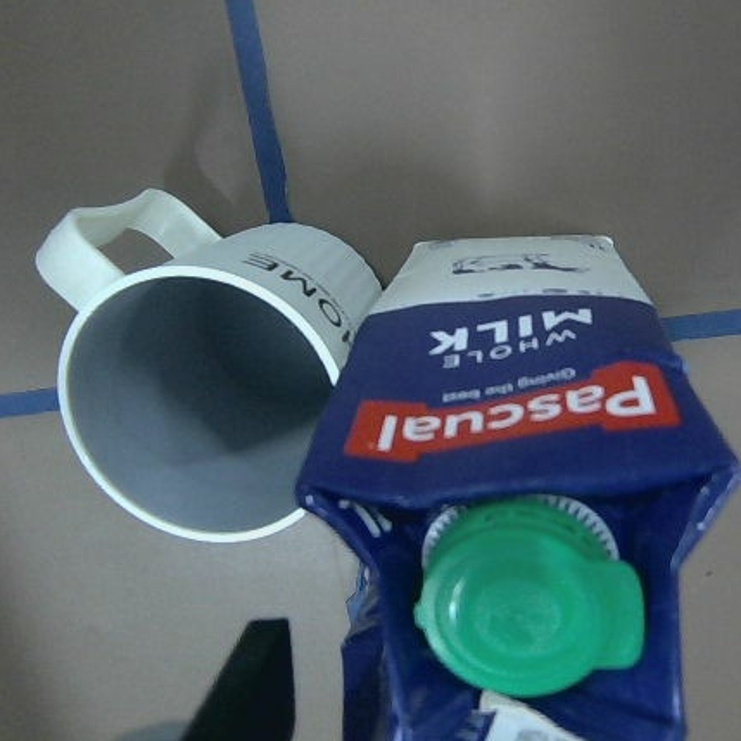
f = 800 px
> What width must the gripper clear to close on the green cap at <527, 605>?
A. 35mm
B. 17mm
A. 35mm
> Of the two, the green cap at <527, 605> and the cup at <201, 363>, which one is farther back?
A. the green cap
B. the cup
B. the cup
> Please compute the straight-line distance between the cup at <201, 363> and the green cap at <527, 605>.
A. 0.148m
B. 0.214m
B. 0.214m
